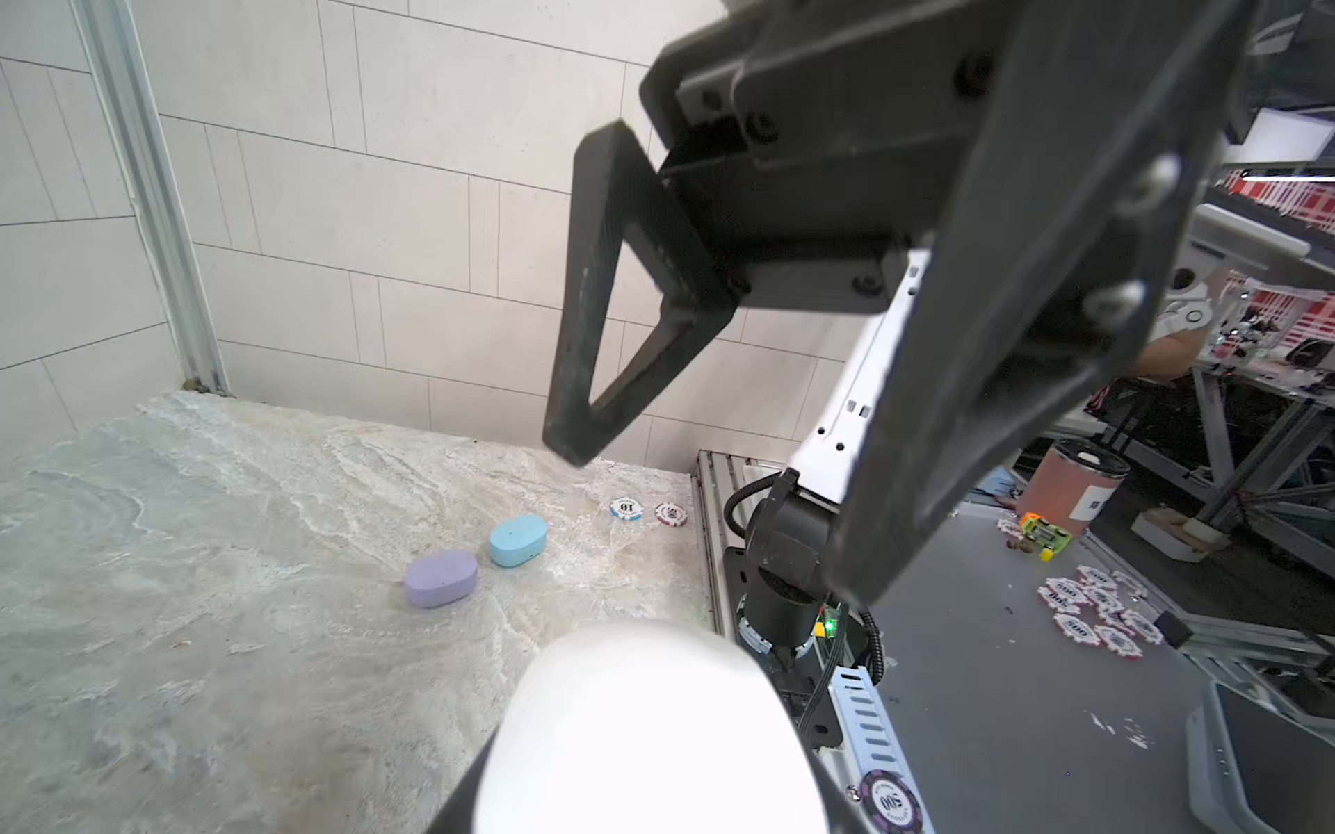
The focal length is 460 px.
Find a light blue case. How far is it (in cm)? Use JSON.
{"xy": [516, 540], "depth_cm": 45.8}
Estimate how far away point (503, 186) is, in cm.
56.8
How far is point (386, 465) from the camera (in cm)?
56.3
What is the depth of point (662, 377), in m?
0.142
